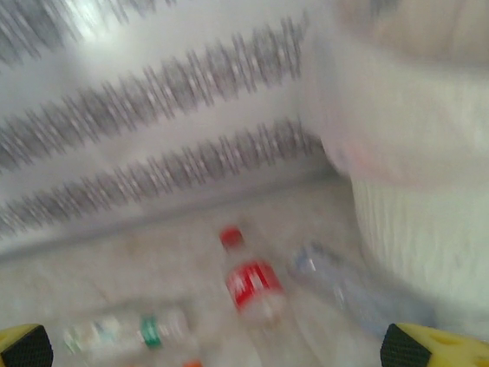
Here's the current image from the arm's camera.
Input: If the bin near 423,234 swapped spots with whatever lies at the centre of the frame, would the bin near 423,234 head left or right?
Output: left
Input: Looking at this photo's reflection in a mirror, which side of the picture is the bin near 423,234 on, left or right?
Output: left
